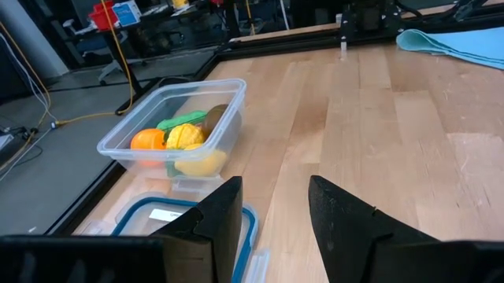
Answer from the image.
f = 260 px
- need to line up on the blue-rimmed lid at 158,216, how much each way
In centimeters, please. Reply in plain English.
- Shift it 12cm to the left and 12cm down.
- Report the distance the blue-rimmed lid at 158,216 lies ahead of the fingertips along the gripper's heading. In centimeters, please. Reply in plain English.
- Roughly 15cm.
